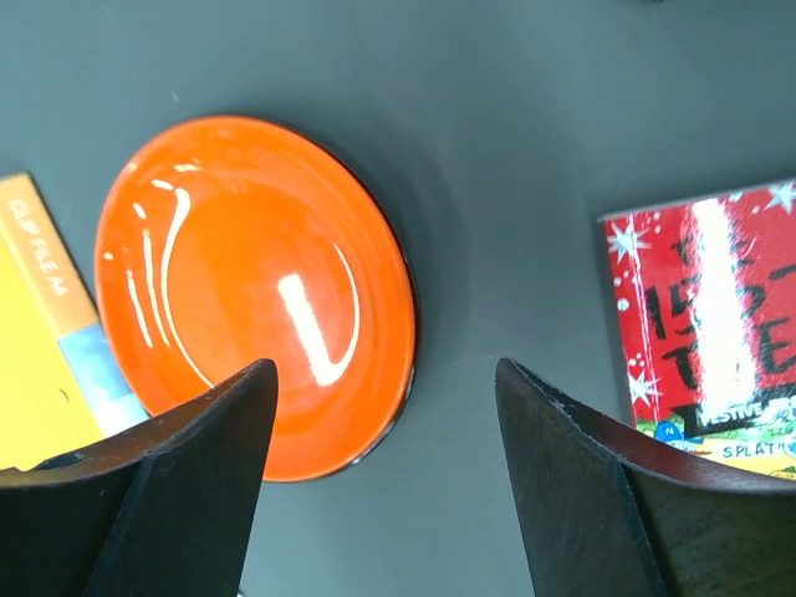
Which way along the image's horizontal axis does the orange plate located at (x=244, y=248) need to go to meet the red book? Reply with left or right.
right

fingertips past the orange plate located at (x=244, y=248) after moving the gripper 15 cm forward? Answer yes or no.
Yes.

